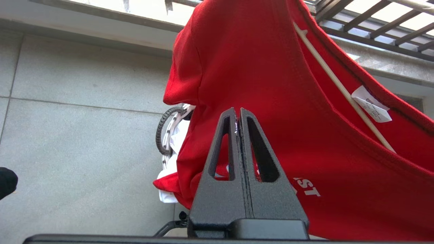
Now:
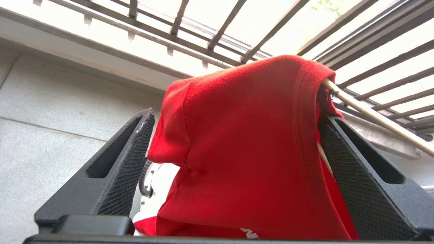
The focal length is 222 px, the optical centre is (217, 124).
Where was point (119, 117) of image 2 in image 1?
[131, 85]
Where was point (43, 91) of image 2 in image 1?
[54, 68]
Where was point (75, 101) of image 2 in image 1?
[87, 74]
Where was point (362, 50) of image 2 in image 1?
out of view
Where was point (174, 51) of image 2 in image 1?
[173, 4]
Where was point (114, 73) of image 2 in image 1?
[117, 38]
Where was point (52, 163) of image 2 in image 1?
[79, 136]
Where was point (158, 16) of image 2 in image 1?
out of view
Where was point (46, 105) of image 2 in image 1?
[61, 82]
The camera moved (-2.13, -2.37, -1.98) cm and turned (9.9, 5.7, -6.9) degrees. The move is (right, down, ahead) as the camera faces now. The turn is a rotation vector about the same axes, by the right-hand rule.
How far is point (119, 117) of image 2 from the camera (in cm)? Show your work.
Same point in image 1: (131, 85)
Lens distortion: small
Corrected for the turn = (131, 85) rotated by (-9.9, -5.7, 6.9) degrees = (110, 111)
Parallax in x = 110 − 119 = -9 px, too small to triangulate
Depth ≈ 82.3 cm
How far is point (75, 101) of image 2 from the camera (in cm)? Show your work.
Same point in image 1: (87, 74)
Lens distortion: small
Corrected for the turn = (87, 74) rotated by (-9.9, -5.7, 6.9) degrees = (65, 94)
Parallax in x = 65 − 75 = -10 px
Pixels from centre = 65 − 217 = -152 px
Depth = (focal length × move right − pixels from centre × move ahead) / parallax = (222 × (-2.13) − (-152) × (-1.98)) / (-10) = (-472.86 − 300.96) / (-10) = -773.82 / (-10) = 77.4 cm
